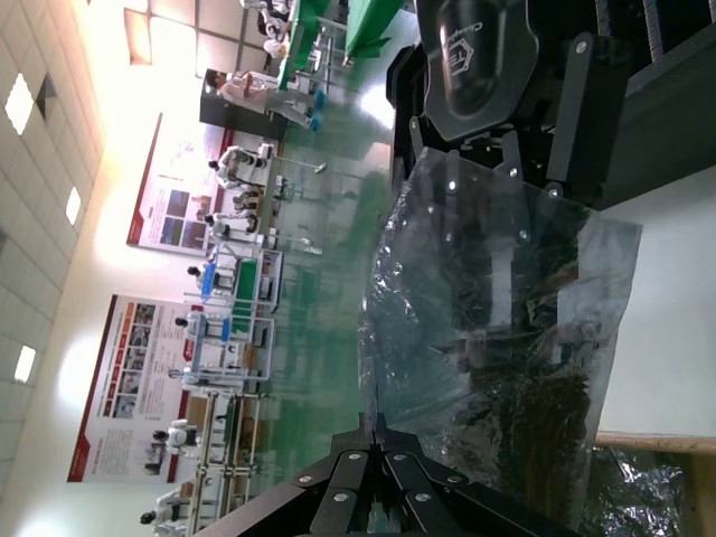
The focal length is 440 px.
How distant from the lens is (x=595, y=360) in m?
0.197

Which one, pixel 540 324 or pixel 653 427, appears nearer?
pixel 540 324

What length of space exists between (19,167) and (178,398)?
3.879 m

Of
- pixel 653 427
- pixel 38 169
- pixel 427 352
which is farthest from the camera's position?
pixel 38 169

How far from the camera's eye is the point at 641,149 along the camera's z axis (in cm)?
37.9

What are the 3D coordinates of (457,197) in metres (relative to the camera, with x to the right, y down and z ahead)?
(0.045, -0.030, 0.193)

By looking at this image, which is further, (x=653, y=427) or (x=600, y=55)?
(x=653, y=427)

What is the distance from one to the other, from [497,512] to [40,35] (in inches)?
271.56

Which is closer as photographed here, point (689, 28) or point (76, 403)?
point (689, 28)

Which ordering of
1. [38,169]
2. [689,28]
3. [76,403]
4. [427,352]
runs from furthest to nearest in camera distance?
1. [76,403]
2. [38,169]
3. [689,28]
4. [427,352]

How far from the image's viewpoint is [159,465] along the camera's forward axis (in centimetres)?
664.8

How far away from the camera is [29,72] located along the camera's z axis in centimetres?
502.9

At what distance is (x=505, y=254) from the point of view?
19.3 centimetres

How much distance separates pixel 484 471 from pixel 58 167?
7.455 metres

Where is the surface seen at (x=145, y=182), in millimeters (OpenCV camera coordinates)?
(-3720, -1488, 7772)

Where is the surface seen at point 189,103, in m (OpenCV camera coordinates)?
(-3.139, -3.094, 8.283)

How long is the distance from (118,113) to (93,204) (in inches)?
69.06

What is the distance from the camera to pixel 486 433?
0.189 m

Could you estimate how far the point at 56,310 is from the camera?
6.744 meters

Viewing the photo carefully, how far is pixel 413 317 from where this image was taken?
0.616 feet

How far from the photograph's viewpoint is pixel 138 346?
22.789 ft

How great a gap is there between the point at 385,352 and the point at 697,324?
0.353 m

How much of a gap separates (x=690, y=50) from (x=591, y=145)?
0.154 meters
